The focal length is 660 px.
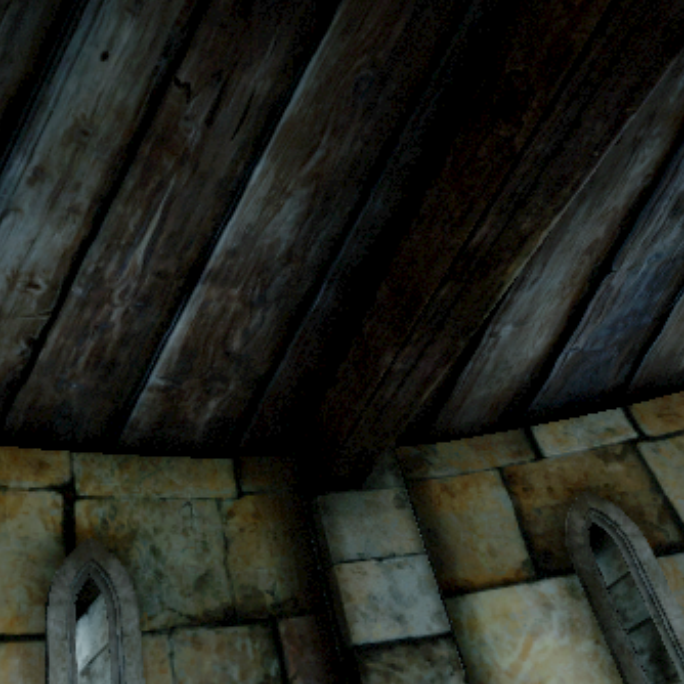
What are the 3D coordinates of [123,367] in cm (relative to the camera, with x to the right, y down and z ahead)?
(-84, 10, 242)

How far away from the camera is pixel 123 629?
7.86 feet

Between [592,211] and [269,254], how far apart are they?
1.11 m

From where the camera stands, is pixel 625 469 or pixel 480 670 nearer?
pixel 480 670

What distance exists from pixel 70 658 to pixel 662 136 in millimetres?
2666

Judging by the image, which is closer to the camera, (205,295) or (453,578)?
(205,295)

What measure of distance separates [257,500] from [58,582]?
1.03 metres

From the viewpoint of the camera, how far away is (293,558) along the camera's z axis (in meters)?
2.99

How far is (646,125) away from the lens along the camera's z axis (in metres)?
2.18

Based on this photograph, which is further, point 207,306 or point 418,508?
point 418,508

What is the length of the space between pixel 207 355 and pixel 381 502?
1228 mm

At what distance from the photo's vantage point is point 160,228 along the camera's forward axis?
77.1 inches

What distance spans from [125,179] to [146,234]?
21 centimetres

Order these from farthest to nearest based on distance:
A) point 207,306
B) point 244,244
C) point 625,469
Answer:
1. point 625,469
2. point 207,306
3. point 244,244

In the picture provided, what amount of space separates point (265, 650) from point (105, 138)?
2100mm

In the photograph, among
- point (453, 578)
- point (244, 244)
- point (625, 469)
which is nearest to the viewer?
point (244, 244)

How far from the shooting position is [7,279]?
1942mm

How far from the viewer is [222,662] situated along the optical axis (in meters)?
2.55

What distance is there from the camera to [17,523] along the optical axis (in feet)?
8.05

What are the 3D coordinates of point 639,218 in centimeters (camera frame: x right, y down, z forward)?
(101, -41, 252)

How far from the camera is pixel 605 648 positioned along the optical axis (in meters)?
3.06

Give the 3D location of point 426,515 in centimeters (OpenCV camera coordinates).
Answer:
(42, 89, 334)

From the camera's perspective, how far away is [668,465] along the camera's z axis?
11.8 feet
